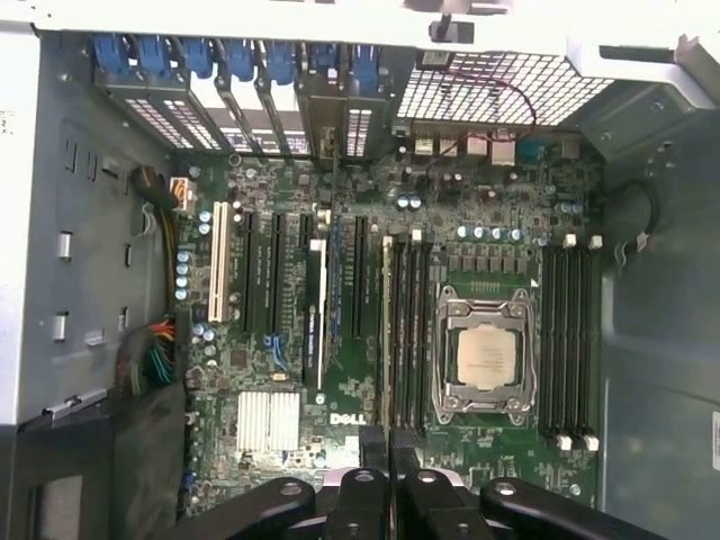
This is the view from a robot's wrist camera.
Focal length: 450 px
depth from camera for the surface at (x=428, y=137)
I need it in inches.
Depth: 12.7 in.
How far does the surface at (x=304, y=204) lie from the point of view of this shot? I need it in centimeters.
It's roughly 33.5 cm from the lens.
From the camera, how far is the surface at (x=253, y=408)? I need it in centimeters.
About 31.7 cm from the camera.
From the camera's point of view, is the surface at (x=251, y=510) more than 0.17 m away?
nope
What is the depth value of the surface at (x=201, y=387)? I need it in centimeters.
I'd say 32.7 cm.
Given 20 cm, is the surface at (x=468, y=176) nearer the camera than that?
nope
